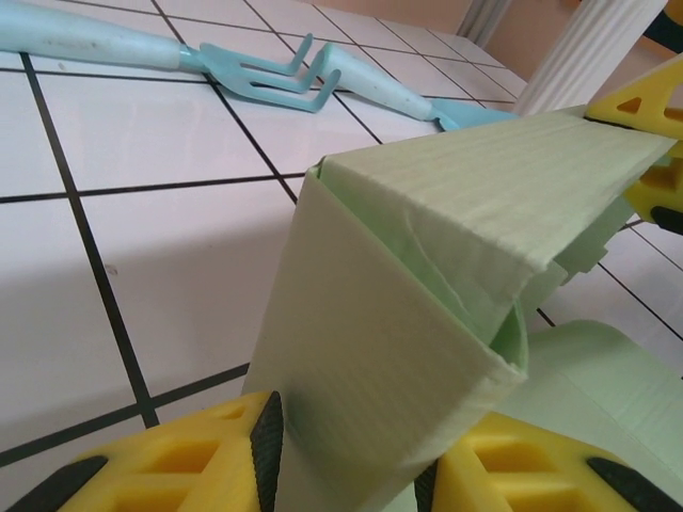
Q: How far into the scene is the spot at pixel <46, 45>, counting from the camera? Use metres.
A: Roughly 0.226 m.
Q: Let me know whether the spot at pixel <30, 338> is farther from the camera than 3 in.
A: Yes.
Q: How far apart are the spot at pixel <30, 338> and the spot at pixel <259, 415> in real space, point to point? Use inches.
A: Just about 3.8 in.
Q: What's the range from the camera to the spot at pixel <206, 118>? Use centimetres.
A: The camera is 24.9 cm from the spot at pixel <206, 118>.
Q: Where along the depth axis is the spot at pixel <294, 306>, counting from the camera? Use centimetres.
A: The depth is 8.4 cm.
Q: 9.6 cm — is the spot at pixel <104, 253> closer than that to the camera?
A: No.
